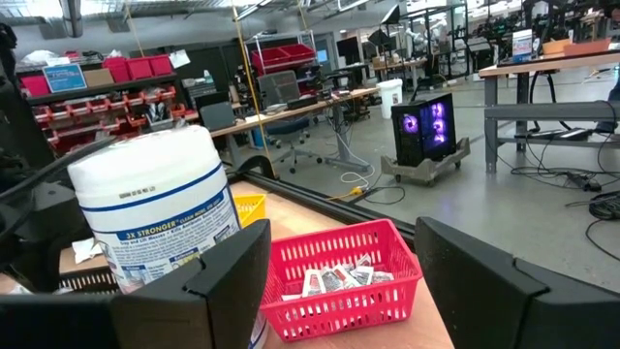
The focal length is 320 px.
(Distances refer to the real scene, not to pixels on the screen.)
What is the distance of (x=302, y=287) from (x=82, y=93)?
1.82m

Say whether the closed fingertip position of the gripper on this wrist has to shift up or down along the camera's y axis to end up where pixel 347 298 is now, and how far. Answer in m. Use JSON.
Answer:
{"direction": "down", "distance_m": 0.090}

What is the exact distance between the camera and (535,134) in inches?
86.94

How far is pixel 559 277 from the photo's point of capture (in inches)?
2.49

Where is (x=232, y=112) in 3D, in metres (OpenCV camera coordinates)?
(-0.534, -0.431, 2.135)

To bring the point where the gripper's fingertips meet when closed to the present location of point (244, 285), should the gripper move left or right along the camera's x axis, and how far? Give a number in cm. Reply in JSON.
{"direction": "left", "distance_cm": 2.7}

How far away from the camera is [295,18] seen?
183.68 inches

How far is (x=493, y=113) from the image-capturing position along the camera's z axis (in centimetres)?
212.2

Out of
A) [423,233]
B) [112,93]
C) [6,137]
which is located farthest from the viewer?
[112,93]

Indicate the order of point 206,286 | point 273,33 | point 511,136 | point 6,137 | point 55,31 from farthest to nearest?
1. point 273,33
2. point 55,31
3. point 511,136
4. point 6,137
5. point 206,286

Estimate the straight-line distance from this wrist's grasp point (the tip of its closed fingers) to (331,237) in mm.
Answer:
269

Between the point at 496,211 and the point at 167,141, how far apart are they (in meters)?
1.98

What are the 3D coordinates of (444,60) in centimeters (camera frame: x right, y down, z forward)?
(201.3, -173.6, 467.7)

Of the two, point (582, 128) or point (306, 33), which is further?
point (306, 33)

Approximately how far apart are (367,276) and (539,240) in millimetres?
1557

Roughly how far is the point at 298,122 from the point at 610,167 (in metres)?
2.17

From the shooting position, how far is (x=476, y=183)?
7.124 ft

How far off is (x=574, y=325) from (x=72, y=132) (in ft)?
6.70

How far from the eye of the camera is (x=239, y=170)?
77.1 centimetres

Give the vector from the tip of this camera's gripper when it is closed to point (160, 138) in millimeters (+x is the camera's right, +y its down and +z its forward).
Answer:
(-97, -40, 70)

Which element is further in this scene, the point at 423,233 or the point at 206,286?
the point at 423,233

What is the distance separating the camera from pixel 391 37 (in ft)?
14.91

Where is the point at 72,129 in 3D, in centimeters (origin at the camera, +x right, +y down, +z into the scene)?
(-126.1, -24.7, 164.1)

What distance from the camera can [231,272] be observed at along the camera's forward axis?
0.07 m

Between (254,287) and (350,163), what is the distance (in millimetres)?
2788

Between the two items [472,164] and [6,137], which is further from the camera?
[472,164]

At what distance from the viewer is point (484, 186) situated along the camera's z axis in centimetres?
209.8
